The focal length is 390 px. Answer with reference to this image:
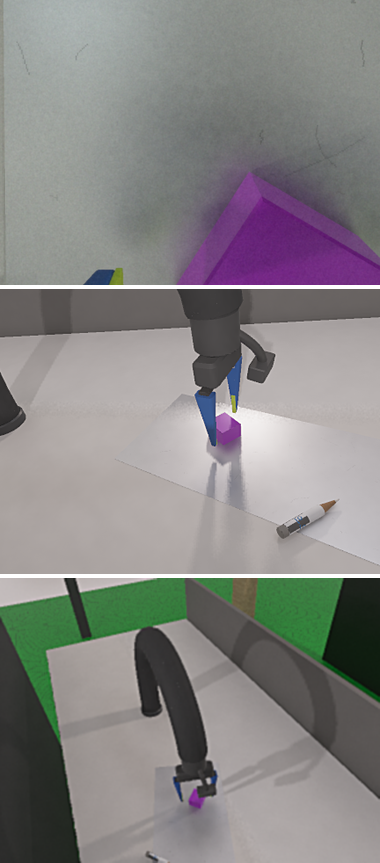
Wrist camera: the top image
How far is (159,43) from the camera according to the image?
11.6 cm

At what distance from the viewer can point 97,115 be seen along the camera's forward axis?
0.12 meters

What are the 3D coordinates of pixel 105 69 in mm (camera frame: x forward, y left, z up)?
(118, 26, 22)

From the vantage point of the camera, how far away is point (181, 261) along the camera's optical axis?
12.6 centimetres

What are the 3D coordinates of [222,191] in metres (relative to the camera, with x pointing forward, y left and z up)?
(0.122, -0.010, -0.015)

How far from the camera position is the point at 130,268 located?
0.13 meters

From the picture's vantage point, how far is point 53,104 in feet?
0.39

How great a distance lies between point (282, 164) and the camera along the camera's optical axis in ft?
0.40

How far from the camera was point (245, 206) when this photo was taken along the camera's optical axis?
0.10 m

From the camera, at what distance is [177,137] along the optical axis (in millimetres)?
120

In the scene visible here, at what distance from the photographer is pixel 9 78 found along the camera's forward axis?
11.9 centimetres
